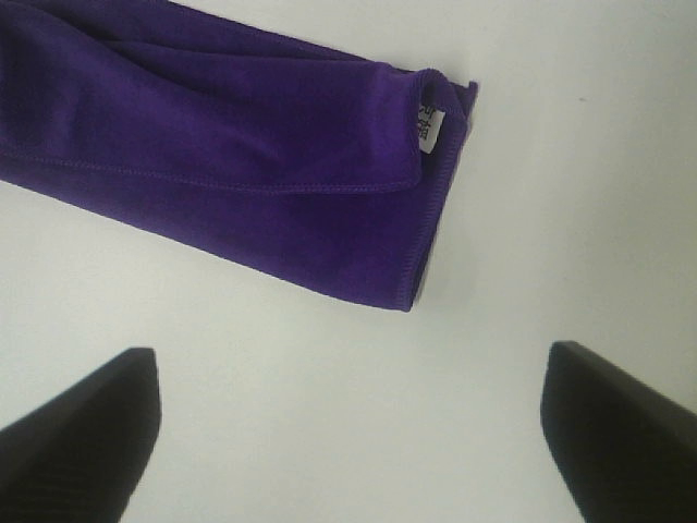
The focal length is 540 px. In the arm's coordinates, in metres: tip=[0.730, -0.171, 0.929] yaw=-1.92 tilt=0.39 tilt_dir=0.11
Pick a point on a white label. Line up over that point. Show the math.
White label: pixel (427, 124)
Spot straight below the gripper: (400, 296)
Offset right in the image ≈ 0.015 m
Offset up in the image ≈ 0.091 m
Image right, in the arm's axes = (cos(yaw), sin(yaw)) = (cos(-1.92), sin(-1.92)) = (-0.342, -0.940)
Image up, in the arm's axes = (-sin(yaw), cos(yaw)) = (0.940, -0.342)
Move = offset right × image right + offset up × image up = 0.015 × (-0.342, -0.940) + 0.091 × (0.940, -0.342) = (0.080, -0.045) m
New position = tip + move = (0.730, -0.171) + (0.080, -0.045) = (0.810, -0.216) m
Distance to move = √(0.080² + (-0.045)²) = 0.092 m
Already lined up (within 0.02 m)? 0.092 ≥ 0.02, so no
